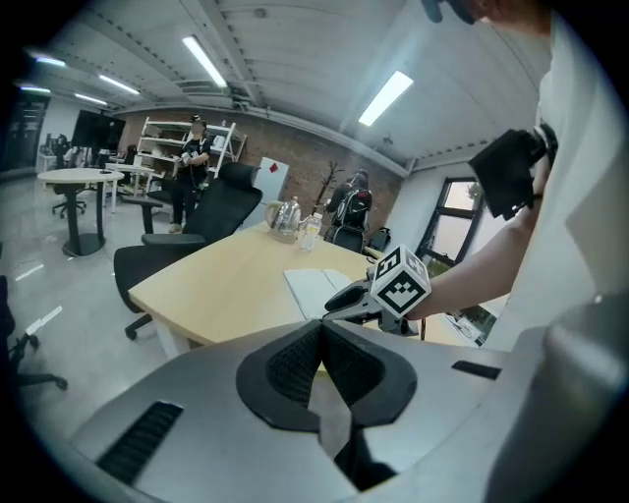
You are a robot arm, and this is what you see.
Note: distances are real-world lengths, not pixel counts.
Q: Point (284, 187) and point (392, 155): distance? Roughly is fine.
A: approximately 261 cm
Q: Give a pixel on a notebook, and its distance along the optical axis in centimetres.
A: (317, 288), 44 cm
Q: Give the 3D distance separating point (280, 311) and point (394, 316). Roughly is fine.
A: approximately 22 cm
